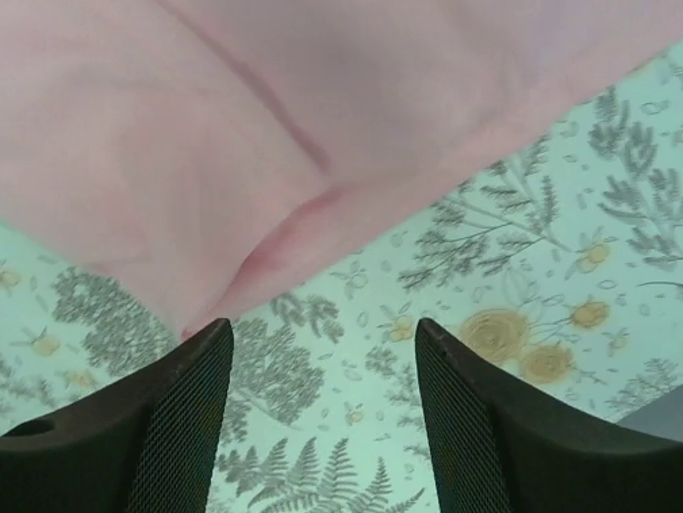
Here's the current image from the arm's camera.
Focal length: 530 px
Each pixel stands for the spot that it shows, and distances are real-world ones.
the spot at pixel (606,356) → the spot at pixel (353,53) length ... 0.22 m.
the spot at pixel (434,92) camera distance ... 0.23 m.
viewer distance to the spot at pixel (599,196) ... 0.26 m.
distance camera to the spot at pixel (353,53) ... 0.22 m.
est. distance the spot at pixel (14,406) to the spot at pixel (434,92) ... 0.29 m.
